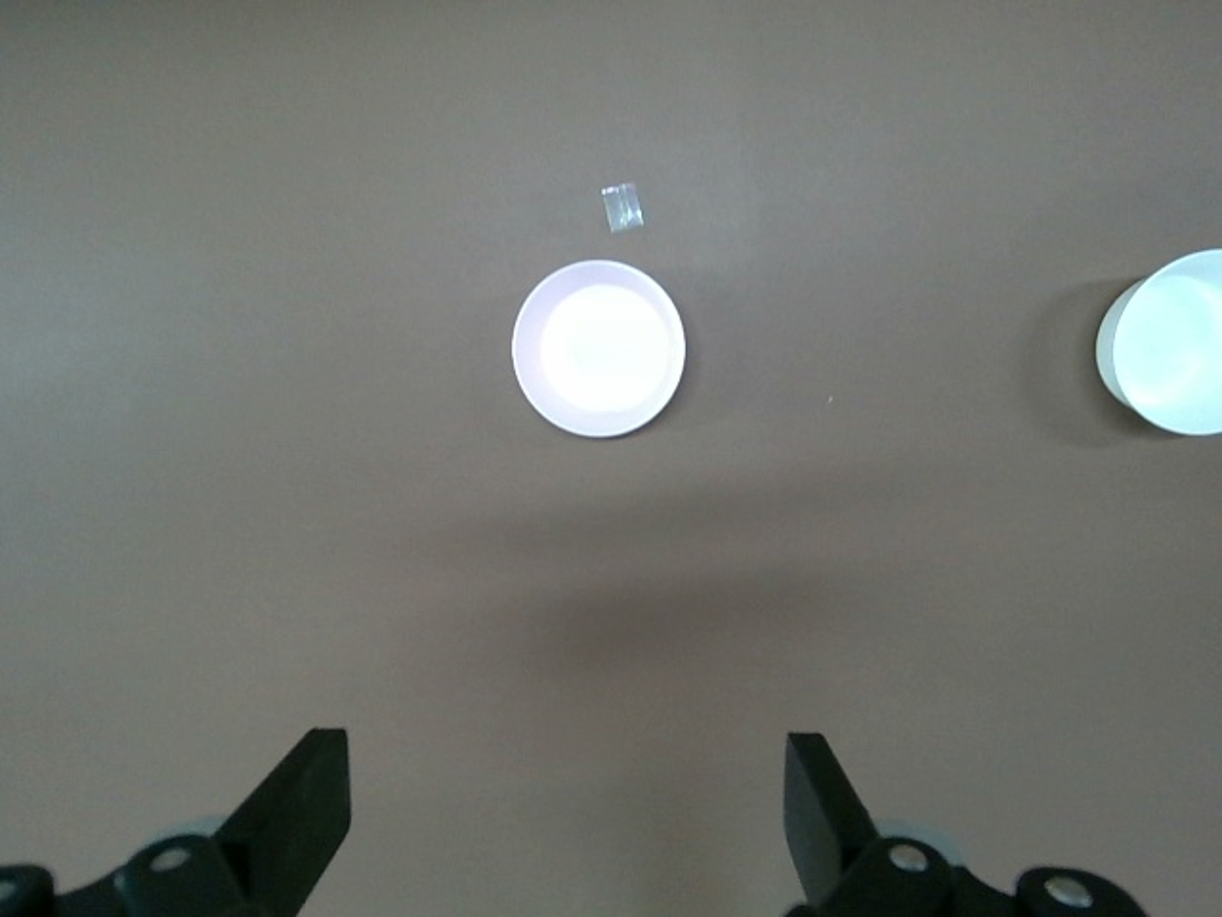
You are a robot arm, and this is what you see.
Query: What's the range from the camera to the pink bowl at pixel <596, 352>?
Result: 21.4 in
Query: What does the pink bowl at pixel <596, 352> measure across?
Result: 4.8 in
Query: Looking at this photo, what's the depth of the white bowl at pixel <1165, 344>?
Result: 20.5 in
